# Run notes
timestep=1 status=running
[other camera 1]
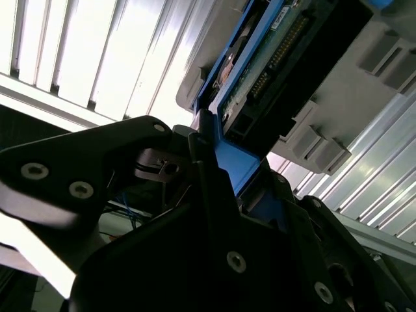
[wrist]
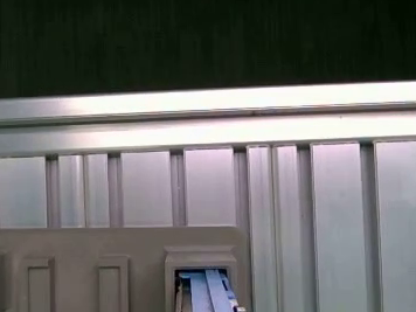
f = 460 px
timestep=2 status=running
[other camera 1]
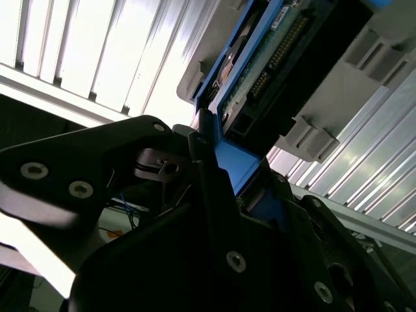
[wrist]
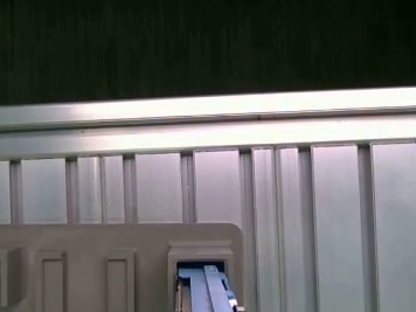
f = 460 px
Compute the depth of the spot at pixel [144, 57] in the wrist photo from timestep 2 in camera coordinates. 115.4 cm.
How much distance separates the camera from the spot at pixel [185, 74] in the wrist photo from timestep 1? 113.0 cm.
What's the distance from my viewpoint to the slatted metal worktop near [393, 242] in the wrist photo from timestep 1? 29.4 cm.
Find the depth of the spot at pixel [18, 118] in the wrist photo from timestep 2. 31.3 cm.
